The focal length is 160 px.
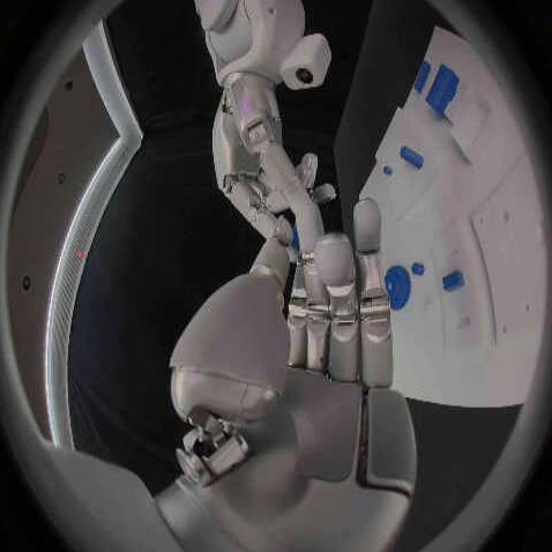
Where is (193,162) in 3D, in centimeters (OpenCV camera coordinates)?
(-46.6, -51.2, 72.0)

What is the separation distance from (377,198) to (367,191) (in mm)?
48

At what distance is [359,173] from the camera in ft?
1.221

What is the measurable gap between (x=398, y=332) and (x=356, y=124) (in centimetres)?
49.4

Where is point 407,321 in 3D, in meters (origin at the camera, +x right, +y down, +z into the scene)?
(0.197, 0.055, 0.181)

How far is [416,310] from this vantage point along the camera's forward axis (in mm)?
165

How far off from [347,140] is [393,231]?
40.9cm

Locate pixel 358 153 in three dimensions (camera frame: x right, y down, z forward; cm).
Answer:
(24.6, -29.6, 37.3)

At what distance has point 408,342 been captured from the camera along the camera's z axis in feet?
0.566

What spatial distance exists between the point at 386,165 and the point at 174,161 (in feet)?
3.438

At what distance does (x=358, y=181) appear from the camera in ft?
1.254

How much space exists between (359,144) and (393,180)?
0.234 m

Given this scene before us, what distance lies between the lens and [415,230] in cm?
17.3

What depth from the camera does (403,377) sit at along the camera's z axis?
16.7 cm

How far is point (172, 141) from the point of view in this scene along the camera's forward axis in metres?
0.795

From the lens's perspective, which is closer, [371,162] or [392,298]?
[392,298]

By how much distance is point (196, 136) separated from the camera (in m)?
0.785

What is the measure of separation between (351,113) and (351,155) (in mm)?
136

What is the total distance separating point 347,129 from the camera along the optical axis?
1.464ft
